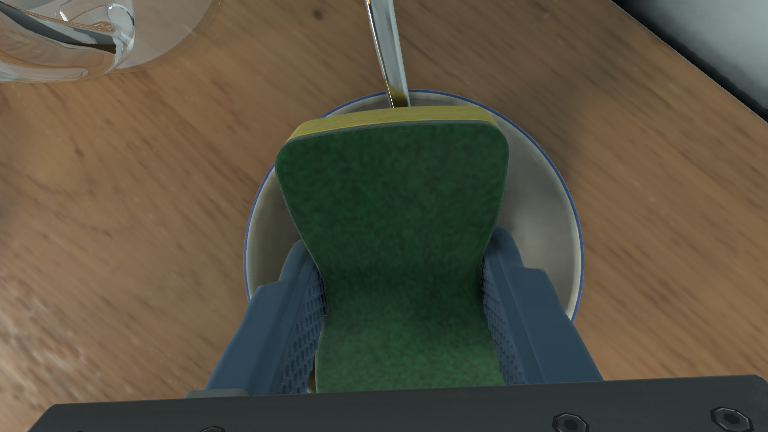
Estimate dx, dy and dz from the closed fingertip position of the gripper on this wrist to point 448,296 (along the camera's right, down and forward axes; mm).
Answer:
(13, 10, -18)

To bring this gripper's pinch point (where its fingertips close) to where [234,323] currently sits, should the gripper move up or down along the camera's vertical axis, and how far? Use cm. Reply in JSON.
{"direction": "down", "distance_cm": 3.8}

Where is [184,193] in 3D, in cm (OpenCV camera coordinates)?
(-9.8, -1.1, 23.9)

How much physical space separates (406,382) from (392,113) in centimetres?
8.7

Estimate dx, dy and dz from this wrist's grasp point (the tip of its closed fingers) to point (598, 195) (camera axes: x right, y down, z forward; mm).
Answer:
(93, -24, 61)

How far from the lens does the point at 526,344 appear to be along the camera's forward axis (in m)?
0.10

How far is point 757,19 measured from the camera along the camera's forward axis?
198 mm

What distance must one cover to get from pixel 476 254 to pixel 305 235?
0.160 ft

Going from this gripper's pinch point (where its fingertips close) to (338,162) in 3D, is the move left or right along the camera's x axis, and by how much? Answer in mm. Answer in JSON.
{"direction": "left", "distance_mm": 18}

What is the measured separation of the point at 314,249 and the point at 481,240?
0.156 feet

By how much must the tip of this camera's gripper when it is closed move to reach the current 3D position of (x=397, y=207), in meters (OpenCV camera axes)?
(-0.002, -0.017, -0.028)

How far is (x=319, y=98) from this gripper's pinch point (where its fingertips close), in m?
0.11

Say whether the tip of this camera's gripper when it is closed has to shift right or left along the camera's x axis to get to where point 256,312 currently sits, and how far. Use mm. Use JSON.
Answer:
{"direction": "left", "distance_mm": 38}

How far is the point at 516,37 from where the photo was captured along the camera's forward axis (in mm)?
229

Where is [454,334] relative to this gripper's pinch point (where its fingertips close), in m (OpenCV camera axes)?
(0.016, 0.022, -0.013)

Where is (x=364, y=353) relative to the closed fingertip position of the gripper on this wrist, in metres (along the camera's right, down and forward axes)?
(-0.012, 0.030, -0.008)

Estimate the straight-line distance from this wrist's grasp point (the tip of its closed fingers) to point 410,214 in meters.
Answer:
0.03

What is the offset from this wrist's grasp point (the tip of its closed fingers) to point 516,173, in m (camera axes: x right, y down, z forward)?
(0.045, -0.031, 0.024)

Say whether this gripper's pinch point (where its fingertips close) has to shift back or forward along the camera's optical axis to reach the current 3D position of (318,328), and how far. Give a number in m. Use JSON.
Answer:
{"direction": "back", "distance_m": 0.024}

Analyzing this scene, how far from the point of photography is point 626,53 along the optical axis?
0.23 metres
